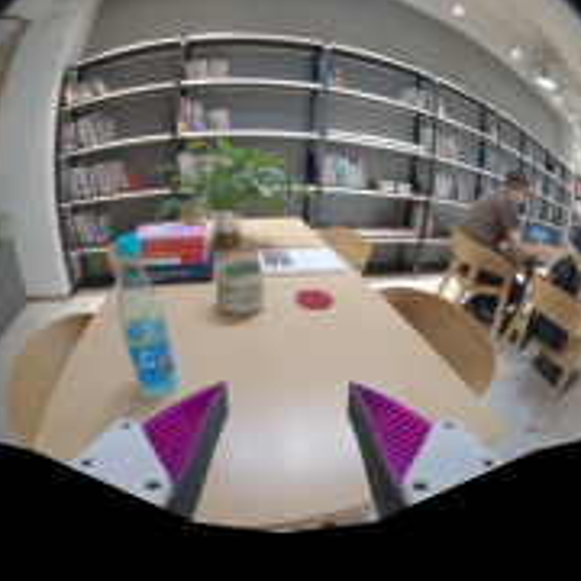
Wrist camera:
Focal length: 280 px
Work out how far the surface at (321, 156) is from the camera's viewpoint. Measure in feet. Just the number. 6.2
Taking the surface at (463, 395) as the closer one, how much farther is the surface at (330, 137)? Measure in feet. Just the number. 5.0
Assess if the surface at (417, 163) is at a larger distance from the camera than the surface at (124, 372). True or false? true
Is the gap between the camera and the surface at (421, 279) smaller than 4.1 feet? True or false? false
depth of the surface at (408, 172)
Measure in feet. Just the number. 8.0
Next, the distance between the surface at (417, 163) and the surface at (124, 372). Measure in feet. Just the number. 9.4
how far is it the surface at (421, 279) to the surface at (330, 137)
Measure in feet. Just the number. 5.4
